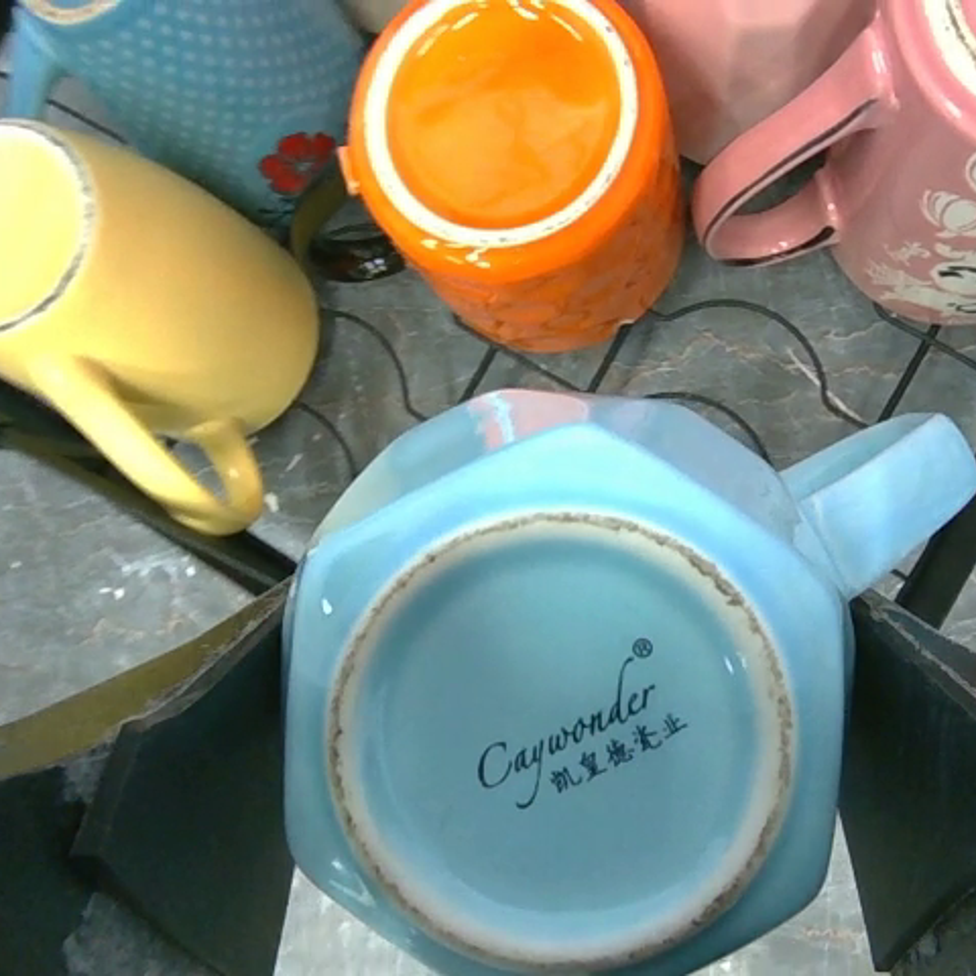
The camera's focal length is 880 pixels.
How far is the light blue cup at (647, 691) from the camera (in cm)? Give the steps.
Physical size ≈ 6.1 cm
Opposite edges: (284, 670), (845, 703)
Size in pixels = sqrt((845 - 284)^2 + (703 - 670)^2) = 562 px
Distance = focal length * physical size / size in pixels = 880 * 6.1 / 562 = 9.6 cm
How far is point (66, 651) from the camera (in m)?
0.34
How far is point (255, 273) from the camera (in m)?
0.27
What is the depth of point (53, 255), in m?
0.21
